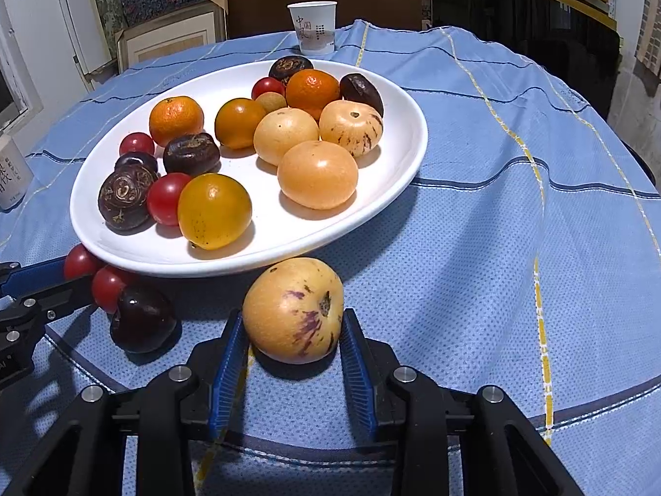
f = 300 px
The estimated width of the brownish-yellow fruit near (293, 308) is 3.7cm.
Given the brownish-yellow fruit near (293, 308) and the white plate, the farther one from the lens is the white plate.
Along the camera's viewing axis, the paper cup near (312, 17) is 34.4cm out.
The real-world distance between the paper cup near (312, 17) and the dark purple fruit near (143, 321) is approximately 42.9cm.
